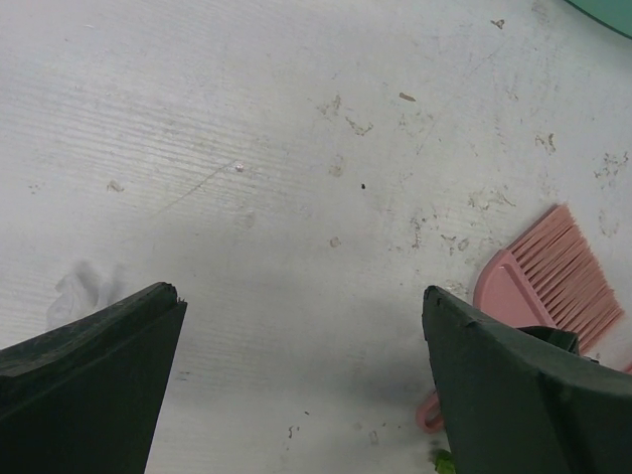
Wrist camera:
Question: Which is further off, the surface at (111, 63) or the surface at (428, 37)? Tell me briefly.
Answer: The more distant is the surface at (428, 37).

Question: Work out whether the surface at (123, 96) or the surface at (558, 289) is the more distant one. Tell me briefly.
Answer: I think the surface at (558, 289).

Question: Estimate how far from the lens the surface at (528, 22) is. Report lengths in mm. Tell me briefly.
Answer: Maybe 320 mm.

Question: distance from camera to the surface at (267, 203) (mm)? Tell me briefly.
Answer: Looks like 274 mm.

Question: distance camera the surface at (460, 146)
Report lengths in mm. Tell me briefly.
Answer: It's about 312 mm away.

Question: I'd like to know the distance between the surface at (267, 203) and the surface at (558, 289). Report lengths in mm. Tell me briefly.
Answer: 242 mm

